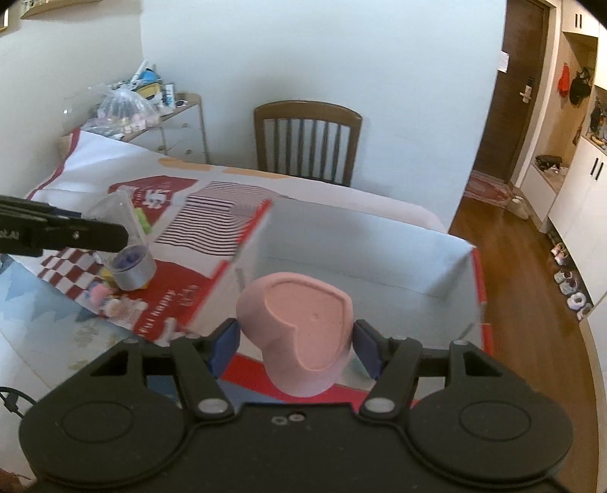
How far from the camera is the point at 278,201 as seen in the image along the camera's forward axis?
36.5 cm

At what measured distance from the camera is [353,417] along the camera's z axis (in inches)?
2.11

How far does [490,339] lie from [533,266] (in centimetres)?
202.0

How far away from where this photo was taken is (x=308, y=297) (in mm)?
134

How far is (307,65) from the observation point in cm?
96.0

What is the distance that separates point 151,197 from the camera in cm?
54.6

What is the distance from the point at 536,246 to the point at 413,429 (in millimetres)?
2532

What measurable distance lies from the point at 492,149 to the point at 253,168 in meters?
2.39

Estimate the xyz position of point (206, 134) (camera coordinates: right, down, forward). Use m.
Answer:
(-0.468, -0.642, 1.303)

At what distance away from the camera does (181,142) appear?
44.91 inches

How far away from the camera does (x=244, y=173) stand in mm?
632

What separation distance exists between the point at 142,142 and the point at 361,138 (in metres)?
0.90

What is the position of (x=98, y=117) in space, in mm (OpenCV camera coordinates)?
(-761, -543, 781)

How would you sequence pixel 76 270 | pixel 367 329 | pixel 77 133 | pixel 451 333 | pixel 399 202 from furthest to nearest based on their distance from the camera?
pixel 77 133
pixel 399 202
pixel 76 270
pixel 451 333
pixel 367 329

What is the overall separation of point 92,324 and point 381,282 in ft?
1.44

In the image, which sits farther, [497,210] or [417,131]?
[497,210]

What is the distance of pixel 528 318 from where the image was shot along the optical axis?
1.22 m

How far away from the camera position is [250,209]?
50.1cm

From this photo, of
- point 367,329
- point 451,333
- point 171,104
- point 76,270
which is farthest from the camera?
point 171,104

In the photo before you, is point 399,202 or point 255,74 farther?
point 255,74

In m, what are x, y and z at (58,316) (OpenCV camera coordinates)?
(-0.390, 0.094, 0.333)

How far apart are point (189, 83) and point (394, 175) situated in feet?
3.57

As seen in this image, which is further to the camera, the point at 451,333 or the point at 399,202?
the point at 399,202
